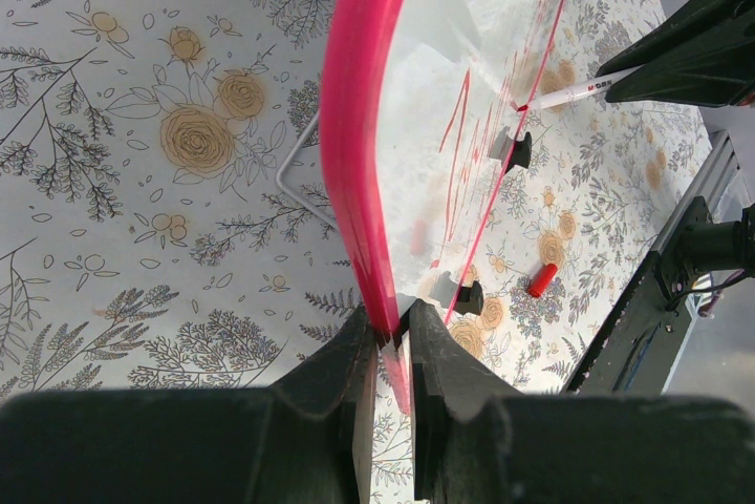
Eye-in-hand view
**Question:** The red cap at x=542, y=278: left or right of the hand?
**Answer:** right

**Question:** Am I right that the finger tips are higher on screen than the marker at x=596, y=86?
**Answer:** no

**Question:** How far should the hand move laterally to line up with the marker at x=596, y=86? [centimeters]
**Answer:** right 12.3

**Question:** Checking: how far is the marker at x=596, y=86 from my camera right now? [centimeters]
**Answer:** 28.3

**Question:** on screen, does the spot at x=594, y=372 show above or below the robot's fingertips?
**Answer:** below

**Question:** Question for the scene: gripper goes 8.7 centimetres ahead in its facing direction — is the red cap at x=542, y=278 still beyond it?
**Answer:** yes

